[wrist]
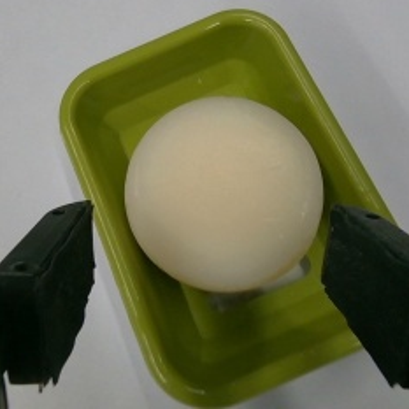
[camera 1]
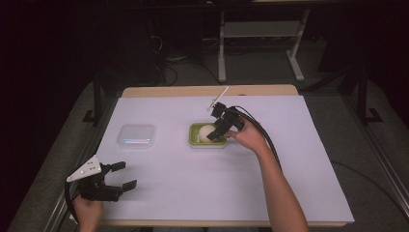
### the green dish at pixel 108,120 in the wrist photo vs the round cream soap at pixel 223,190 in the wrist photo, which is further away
the green dish

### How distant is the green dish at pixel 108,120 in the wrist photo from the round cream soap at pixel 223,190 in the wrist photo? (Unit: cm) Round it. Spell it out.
seven centimetres

